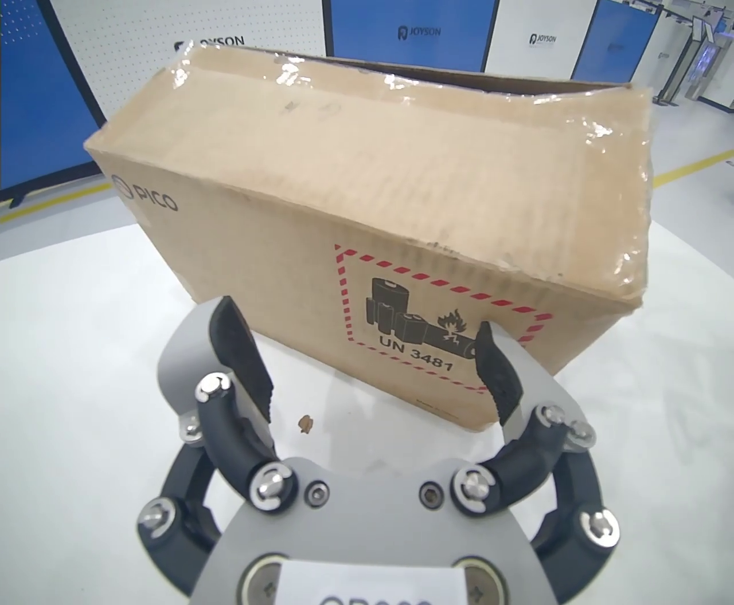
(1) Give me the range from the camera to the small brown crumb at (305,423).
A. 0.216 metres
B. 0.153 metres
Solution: A.
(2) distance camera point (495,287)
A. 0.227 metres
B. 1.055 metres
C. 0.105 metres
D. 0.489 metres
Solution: C.
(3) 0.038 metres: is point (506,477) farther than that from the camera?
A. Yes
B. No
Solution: A.
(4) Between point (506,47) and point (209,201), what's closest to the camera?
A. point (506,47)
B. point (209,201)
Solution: B.
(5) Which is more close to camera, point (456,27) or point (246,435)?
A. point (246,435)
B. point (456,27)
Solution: A.
